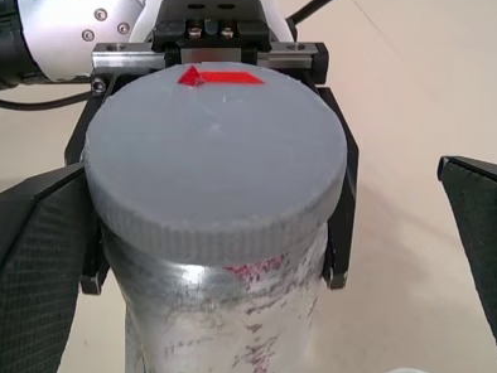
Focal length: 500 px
Could a parallel gripper set to 2 cm close around the grey lid at column 210, row 173? (Y/N)
N
